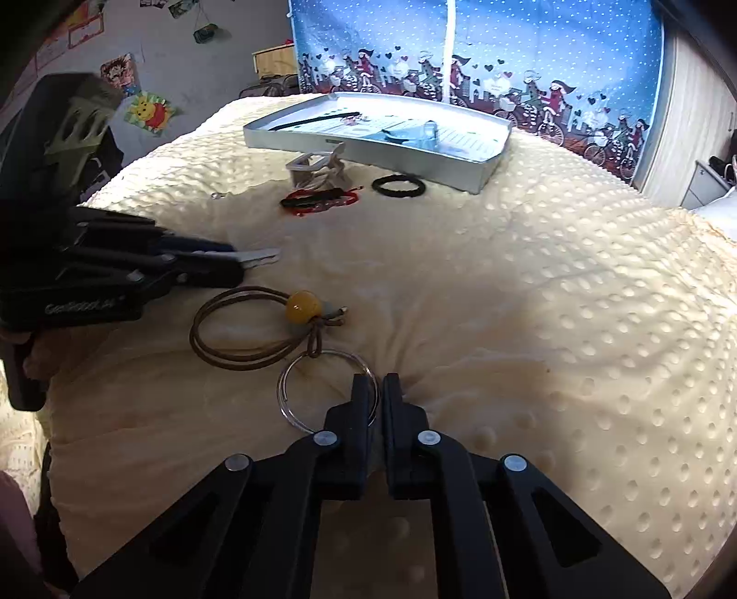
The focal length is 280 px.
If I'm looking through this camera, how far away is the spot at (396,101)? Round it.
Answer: 41 cm
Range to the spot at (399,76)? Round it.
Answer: 81 cm
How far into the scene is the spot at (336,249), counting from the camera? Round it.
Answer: 18 cm
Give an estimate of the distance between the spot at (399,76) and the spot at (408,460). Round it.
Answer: 121 cm
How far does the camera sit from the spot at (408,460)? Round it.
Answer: 7 cm
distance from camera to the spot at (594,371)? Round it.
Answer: 11 cm
